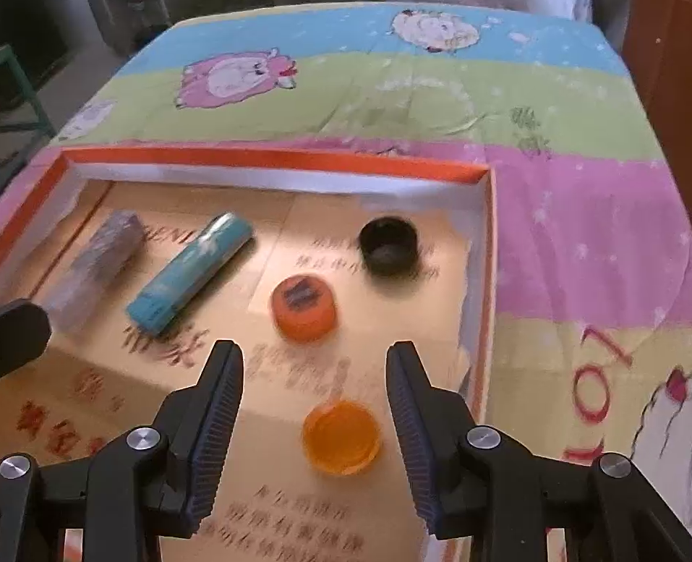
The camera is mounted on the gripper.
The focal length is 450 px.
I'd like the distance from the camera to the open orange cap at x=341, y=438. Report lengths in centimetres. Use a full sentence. From where the picture was taken, the open orange cap at x=341, y=438 is about 16.4 centimetres away.
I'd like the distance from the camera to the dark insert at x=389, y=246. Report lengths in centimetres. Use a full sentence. The dark insert at x=389, y=246 appears at a camera distance of 21.5 centimetres.
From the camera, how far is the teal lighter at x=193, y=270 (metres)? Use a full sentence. Measured from the camera, the teal lighter at x=193, y=270 is 0.218 metres away.
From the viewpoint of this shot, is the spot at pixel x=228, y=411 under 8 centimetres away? No
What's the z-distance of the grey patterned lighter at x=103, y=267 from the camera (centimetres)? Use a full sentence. In camera coordinates, the grey patterned lighter at x=103, y=267 has a depth of 22.4 centimetres.
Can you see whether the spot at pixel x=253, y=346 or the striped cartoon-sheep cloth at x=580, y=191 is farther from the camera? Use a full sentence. Of the spot at pixel x=253, y=346 and the striped cartoon-sheep cloth at x=580, y=191, the one with the larger depth is the striped cartoon-sheep cloth at x=580, y=191.
